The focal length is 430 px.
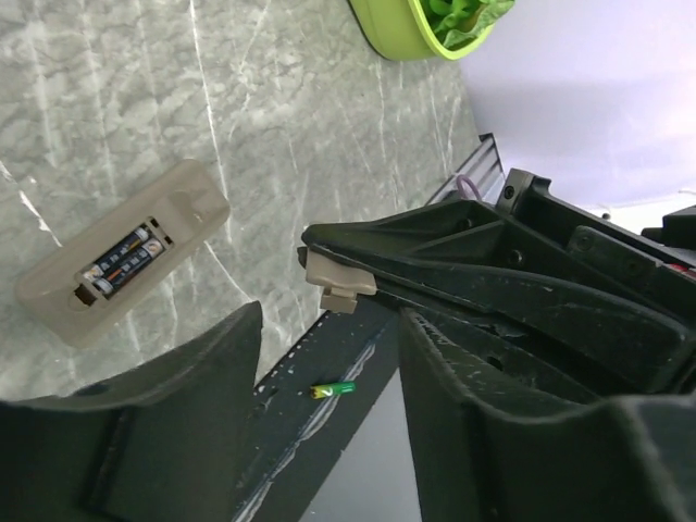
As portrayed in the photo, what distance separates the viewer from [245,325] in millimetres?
123

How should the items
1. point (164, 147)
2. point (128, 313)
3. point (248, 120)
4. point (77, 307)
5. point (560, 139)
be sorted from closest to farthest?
point (77, 307) → point (128, 313) → point (164, 147) → point (248, 120) → point (560, 139)

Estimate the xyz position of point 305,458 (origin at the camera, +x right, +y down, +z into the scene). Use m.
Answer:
(-0.035, 0.165, 0.358)

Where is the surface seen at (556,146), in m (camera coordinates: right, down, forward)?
(0.333, -0.186, 0.671)

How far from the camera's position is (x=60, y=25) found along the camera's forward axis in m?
0.236

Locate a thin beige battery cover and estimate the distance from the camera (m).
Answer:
(339,281), 0.151 m

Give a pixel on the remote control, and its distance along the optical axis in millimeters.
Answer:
[120, 256], 237 millimeters

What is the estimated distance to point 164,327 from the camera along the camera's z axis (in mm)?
276

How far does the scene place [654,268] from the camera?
0.127 metres

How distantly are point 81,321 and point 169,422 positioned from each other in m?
0.184

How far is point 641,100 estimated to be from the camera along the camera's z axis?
0.579 m

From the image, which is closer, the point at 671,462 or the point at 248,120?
the point at 671,462

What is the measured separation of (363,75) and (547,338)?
0.389 meters

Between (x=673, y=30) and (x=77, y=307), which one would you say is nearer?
(x=77, y=307)

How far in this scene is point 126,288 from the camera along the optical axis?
239 mm

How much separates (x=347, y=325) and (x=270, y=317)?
0.094m

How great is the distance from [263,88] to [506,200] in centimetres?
24.3

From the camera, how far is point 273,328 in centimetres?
34.5

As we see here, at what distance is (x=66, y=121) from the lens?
23.7 centimetres
